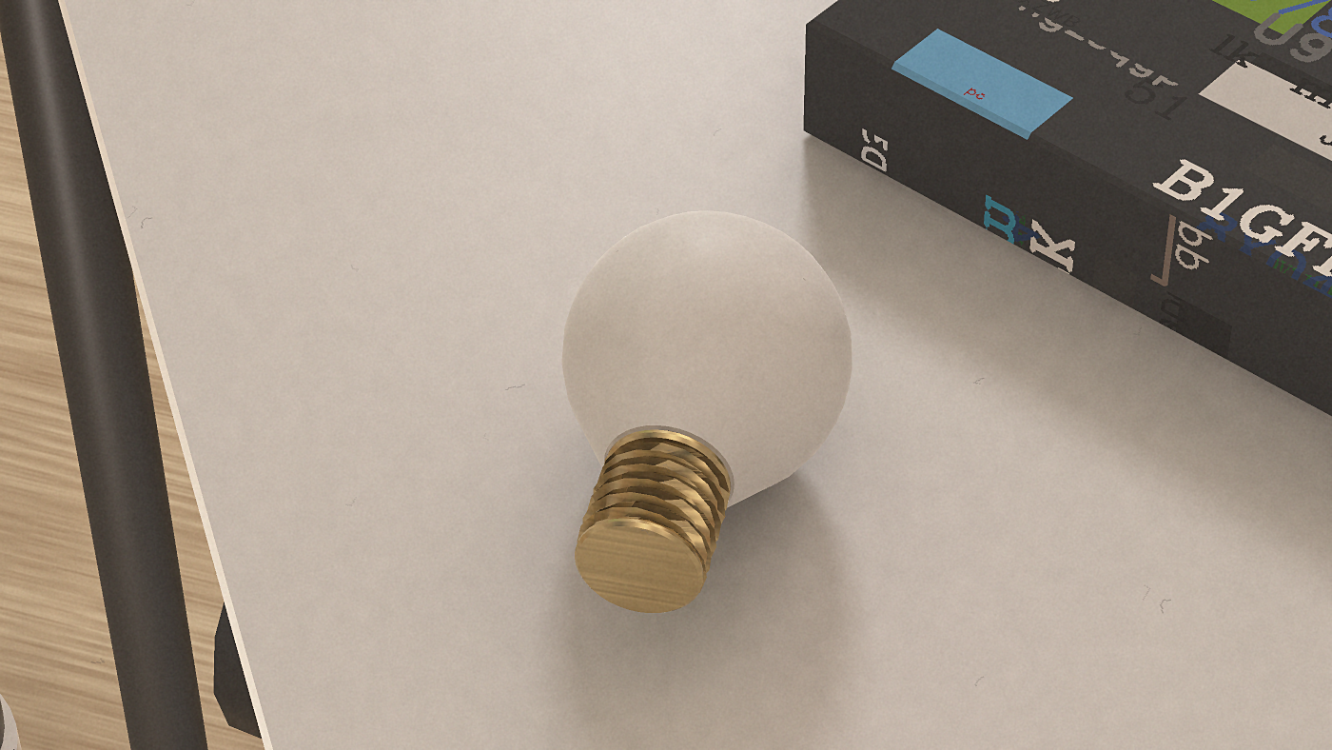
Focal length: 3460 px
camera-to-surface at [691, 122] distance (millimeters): 519
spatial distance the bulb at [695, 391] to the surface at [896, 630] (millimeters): 42
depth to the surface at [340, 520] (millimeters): 460
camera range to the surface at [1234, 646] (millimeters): 443
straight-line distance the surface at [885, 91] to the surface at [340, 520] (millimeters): 103
